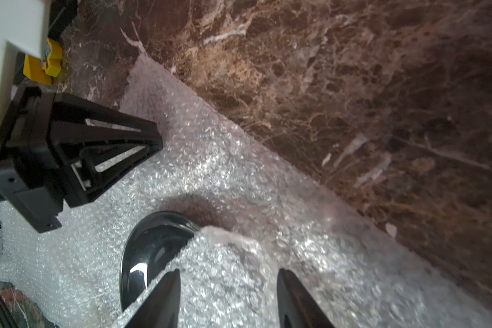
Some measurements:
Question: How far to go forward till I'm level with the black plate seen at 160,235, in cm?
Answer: 7.3

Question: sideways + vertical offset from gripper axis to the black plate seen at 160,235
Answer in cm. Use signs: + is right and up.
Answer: -6.0, -4.3

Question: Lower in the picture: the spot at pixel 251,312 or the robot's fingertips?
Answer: the spot at pixel 251,312

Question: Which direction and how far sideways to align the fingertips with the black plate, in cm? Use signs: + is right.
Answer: -6.0

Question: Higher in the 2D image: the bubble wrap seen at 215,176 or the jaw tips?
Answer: the bubble wrap seen at 215,176

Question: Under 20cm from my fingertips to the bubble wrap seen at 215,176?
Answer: yes

